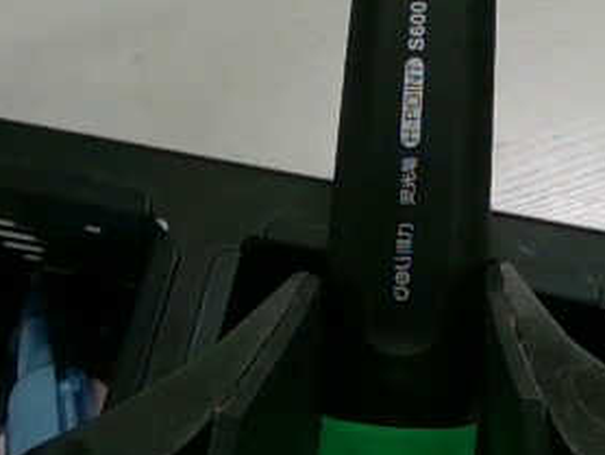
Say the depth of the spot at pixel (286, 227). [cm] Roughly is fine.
17 centimeters
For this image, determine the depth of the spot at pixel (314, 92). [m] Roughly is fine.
0.33 meters
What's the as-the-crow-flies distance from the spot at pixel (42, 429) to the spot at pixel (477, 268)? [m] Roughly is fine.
0.15 meters
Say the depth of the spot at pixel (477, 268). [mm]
134 millimeters
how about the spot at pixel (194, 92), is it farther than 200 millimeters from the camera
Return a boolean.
true
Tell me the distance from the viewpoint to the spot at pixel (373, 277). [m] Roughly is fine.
0.13 meters
